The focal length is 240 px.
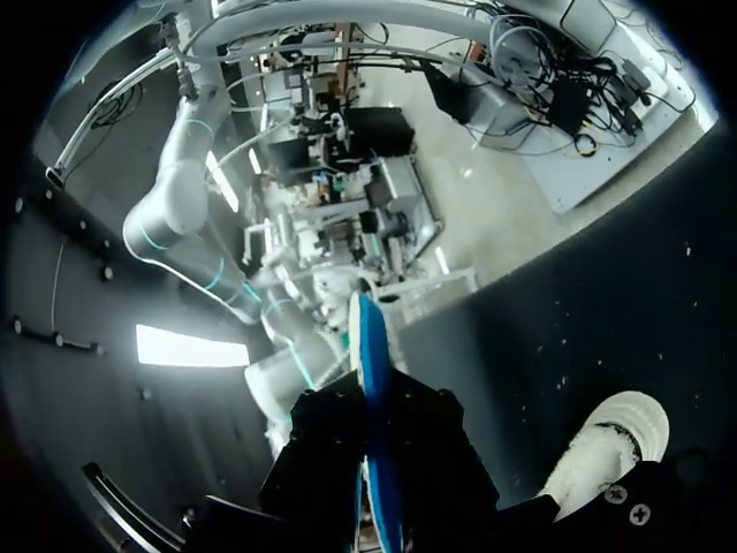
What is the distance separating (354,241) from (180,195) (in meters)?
3.908

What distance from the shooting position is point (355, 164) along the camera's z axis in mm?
2128

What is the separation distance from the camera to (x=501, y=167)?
97.7cm

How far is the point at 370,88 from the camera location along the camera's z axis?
233.1cm

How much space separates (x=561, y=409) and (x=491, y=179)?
122.1 cm

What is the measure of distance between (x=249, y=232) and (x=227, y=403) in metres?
2.860

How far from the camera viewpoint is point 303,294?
4.724ft

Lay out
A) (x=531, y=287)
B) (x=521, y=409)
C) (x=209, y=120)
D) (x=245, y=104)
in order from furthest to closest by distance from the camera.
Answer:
(x=245, y=104) → (x=209, y=120) → (x=521, y=409) → (x=531, y=287)

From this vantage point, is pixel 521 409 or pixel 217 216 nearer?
pixel 521 409

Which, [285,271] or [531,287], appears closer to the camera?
[531,287]

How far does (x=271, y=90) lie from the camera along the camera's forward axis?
3649 mm

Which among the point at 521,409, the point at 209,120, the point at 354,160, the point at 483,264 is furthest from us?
the point at 354,160

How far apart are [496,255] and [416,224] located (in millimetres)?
893

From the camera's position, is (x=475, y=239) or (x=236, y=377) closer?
(x=475, y=239)

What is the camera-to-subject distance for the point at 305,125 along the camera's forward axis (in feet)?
7.878

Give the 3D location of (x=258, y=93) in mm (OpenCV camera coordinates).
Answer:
(-2745, -4435, 3910)

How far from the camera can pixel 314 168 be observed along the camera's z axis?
76.91 inches

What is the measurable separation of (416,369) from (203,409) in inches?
133.30

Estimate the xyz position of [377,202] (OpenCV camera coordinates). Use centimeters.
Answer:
(1.1, -61.6, 178.4)

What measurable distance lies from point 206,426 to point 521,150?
4.132m

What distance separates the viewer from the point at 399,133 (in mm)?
1713

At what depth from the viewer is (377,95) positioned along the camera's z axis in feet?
7.277

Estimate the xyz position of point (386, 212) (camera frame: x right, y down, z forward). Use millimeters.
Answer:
(102, -675, 2264)
